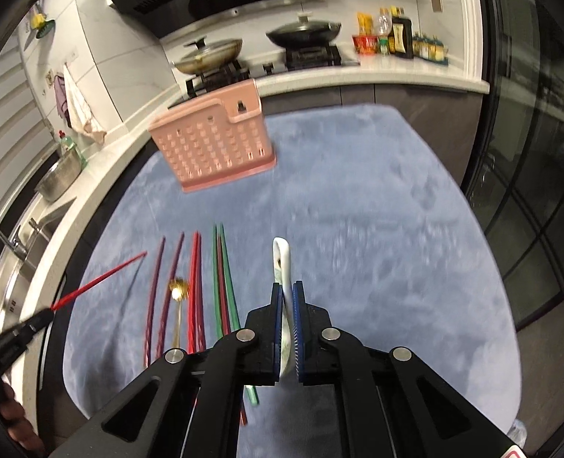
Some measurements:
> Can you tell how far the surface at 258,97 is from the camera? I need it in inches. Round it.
13
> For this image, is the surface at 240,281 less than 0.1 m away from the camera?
no
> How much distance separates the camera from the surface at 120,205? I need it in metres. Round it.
0.45
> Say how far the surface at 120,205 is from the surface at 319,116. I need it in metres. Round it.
0.52
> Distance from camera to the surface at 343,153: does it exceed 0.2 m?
yes
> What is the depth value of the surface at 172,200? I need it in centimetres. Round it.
40
